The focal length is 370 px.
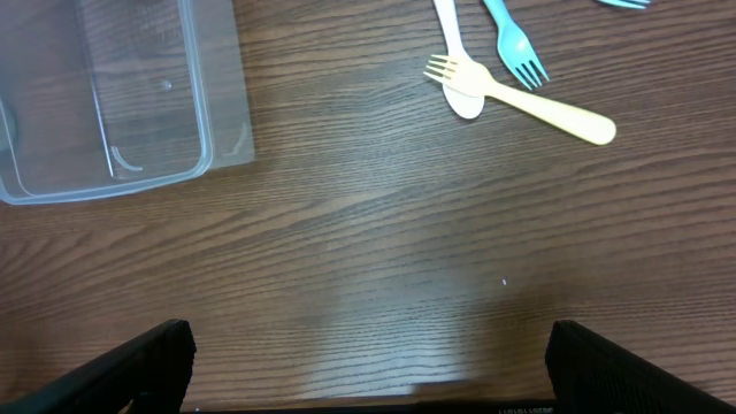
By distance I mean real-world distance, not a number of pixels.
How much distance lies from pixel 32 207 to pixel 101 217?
0.085m

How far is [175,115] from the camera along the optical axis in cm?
36.1

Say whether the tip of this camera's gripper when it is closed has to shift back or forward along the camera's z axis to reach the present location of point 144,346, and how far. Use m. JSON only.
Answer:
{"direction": "back", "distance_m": 0.018}

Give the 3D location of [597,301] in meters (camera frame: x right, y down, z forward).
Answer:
(0.198, 0.082, 0.315)

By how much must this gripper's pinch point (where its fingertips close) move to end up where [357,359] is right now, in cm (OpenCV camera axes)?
(-0.7, 11.3, 26.2)

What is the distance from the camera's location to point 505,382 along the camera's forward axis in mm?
324

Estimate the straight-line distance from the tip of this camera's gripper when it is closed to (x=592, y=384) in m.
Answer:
0.051

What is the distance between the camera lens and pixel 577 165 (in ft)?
1.005

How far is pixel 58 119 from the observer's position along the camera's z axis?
1.257ft

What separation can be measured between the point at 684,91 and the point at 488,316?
0.781 ft

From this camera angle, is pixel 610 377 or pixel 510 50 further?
pixel 510 50

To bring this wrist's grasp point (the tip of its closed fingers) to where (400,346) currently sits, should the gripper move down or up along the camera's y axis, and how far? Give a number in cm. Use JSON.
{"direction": "down", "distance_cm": 9.7}

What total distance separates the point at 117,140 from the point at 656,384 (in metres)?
0.443

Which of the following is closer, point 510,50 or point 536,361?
point 510,50

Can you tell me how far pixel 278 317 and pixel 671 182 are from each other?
36.1cm

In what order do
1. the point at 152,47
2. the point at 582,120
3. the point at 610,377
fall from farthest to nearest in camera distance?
the point at 152,47 > the point at 582,120 > the point at 610,377

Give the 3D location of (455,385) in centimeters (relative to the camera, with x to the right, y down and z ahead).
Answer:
(8.1, 15.9, 32.8)

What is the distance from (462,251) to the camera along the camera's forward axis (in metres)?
0.330

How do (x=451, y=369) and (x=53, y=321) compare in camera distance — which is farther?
(x=53, y=321)

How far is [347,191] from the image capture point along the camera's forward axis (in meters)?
0.342

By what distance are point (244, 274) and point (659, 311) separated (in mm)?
369

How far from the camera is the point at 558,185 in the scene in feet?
1.020

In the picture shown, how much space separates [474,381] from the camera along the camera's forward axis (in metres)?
0.332

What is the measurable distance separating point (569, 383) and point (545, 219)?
255mm

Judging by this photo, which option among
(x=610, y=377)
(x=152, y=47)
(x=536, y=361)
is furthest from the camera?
(x=152, y=47)

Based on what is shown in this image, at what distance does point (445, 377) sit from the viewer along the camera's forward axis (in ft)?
1.130

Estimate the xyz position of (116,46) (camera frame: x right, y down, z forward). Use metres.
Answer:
(-0.244, -0.156, 0.363)
